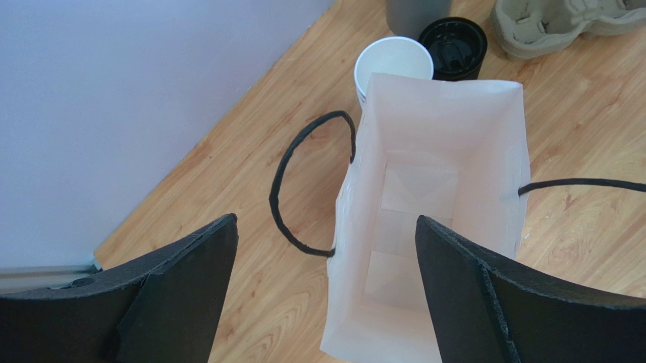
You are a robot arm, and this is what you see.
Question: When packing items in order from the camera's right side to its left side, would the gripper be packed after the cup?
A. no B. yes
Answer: B

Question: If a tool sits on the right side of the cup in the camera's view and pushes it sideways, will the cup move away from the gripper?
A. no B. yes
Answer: A

